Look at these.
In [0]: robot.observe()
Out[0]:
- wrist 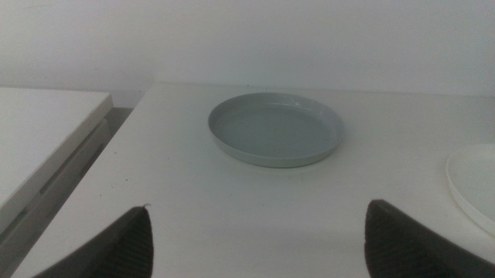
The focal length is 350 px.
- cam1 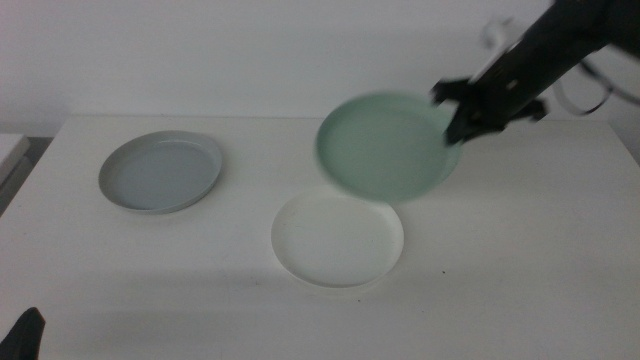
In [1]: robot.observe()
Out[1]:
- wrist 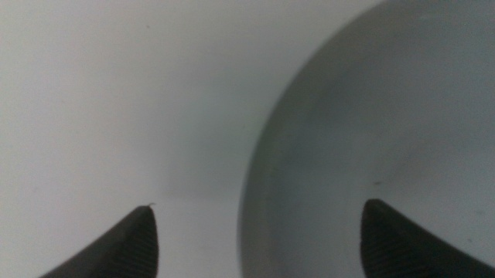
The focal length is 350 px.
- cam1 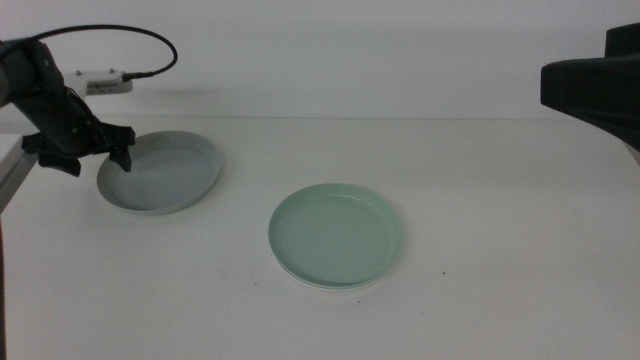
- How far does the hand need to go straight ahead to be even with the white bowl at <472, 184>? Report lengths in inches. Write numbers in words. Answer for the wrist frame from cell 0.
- Ten inches.
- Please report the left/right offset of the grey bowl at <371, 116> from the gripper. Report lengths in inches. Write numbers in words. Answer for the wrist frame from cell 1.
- Right by two inches.
